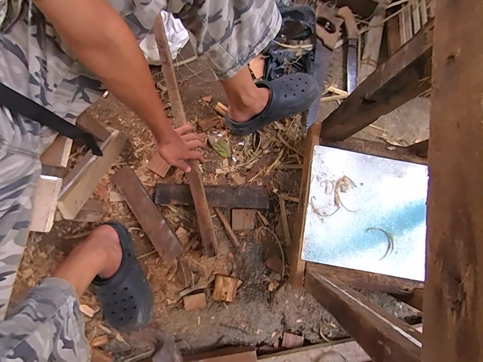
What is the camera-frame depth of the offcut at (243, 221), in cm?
72.7
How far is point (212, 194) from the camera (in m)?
0.690
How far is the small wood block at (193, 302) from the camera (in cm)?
66.3
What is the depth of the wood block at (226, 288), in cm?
67.6
